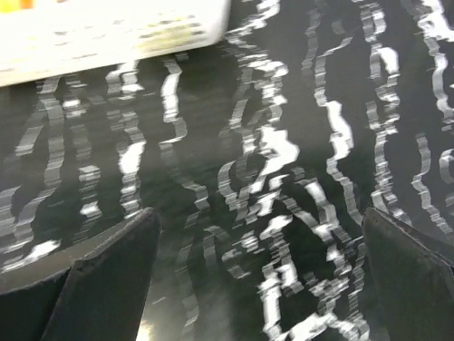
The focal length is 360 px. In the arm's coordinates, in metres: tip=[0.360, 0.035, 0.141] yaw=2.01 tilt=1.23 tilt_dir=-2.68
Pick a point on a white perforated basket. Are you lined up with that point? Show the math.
White perforated basket: at (167, 14)
Spot straight below the gripper: (276, 256)
Gap right in the image: about -0.072 m
Gap up in the image: about 0.166 m
Image right, in the arm's axes = (cos(yaw), sin(yaw)) = (cos(2.01), sin(2.01)) = (-0.425, 0.905)
Image up, in the arm's axes = (-sin(yaw), cos(yaw)) = (-0.905, -0.425)
Move = gap right * image right + gap up * image up = -0.072 * (-0.425, 0.905) + 0.166 * (-0.905, -0.425) = (-0.120, -0.136) m
Goal = tip + move = (0.360, 0.035) + (-0.120, -0.136) = (0.240, -0.101) m
Distance to move = sqrt((-0.120)^2 + (-0.136)^2) = 0.181 m
Lined up (within 0.02 m)? 0.181 >= 0.02, so no
